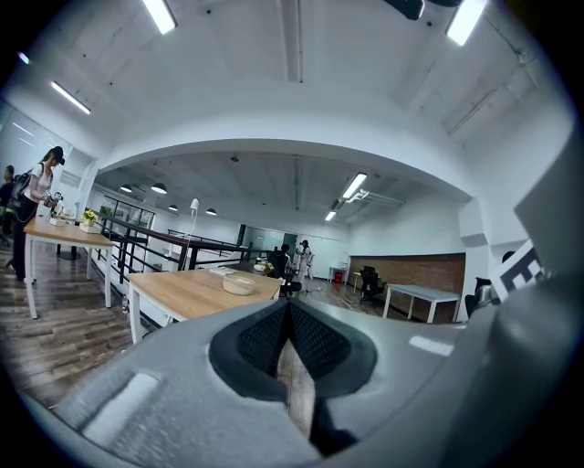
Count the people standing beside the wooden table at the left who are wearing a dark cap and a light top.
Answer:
One person.
Which is the closer of the two, the point seen at [239, 285] or the spot at [203, 223]?
Answer:
The point seen at [239, 285].
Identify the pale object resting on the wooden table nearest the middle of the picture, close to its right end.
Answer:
It is a pale, shallow bowl or basket-like container.
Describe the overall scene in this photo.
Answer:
This is a wide, fisheye view of a large indoor workspace with white walls, a white ceiling with long lights, and a dark wood-look floor. Several tables stand around the room, along with dark railings, and a few people are visible. Grey and black gripper parts fill the bottom of the view.
how far past the spot at [288, 119] is the spot at [300, 196], depth-wise
Answer:
Roughly 4.03 m.
